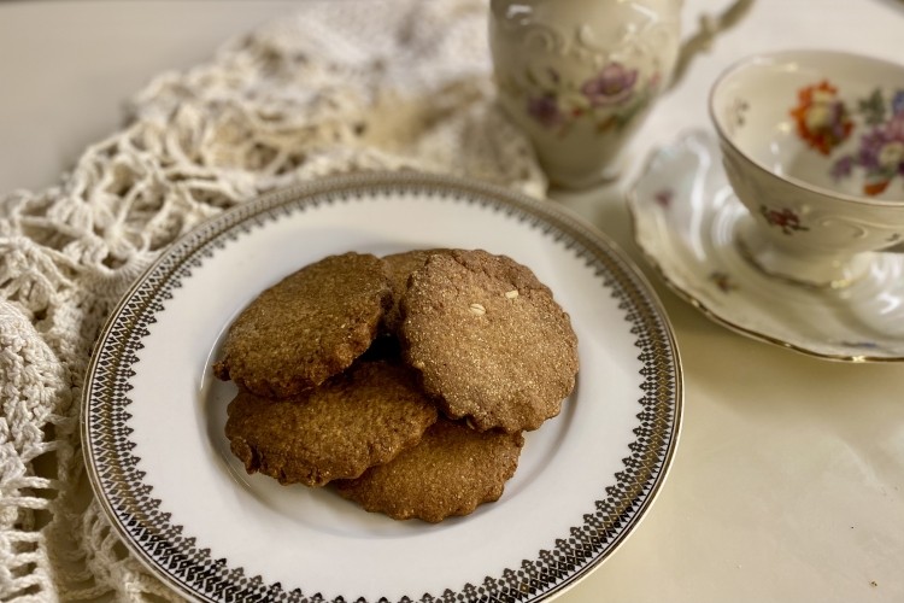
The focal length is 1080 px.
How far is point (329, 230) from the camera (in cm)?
39.7
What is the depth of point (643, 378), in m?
0.355
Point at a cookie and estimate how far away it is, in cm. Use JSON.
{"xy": [332, 425], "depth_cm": 32.7}
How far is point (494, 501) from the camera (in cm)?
32.8
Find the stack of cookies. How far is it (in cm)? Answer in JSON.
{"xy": [398, 376], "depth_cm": 33.7}
